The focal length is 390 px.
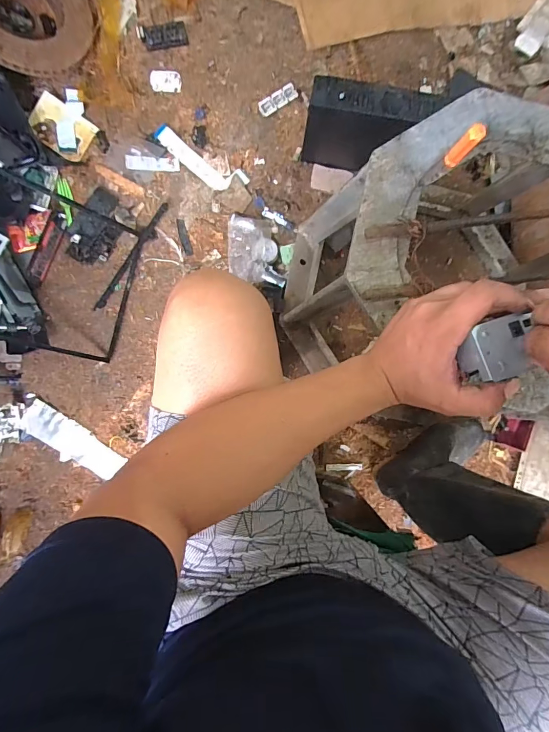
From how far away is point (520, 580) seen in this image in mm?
443

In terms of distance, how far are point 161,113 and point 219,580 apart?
0.888m

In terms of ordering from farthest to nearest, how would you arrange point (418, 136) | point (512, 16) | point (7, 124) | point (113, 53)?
point (512, 16) → point (113, 53) → point (7, 124) → point (418, 136)

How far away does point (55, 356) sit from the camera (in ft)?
2.590

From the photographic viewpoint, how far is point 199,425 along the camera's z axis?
29.7 centimetres

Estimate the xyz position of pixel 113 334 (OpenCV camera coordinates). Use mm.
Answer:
(-329, -64, 800)

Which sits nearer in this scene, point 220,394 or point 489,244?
point 220,394

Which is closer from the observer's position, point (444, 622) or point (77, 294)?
point (444, 622)

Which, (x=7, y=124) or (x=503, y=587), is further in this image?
(x=7, y=124)

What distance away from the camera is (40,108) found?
0.757 metres

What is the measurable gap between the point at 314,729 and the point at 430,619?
27.0cm

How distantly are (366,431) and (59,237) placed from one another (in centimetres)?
73.8

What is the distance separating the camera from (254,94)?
848mm

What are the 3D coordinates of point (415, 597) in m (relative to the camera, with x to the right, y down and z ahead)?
(0.156, 0.256, 0.433)

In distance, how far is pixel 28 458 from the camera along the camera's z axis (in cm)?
77.9

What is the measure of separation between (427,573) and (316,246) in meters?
0.618

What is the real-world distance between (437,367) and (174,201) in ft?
2.342

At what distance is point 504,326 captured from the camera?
286 millimetres

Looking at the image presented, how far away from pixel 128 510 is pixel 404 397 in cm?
22.2

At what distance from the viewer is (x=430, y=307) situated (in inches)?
11.91

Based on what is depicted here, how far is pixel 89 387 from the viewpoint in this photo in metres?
0.797

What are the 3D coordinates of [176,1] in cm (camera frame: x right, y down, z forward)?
(-20.4, -76.0, 81.7)

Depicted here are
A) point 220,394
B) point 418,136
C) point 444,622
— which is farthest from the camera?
point 418,136
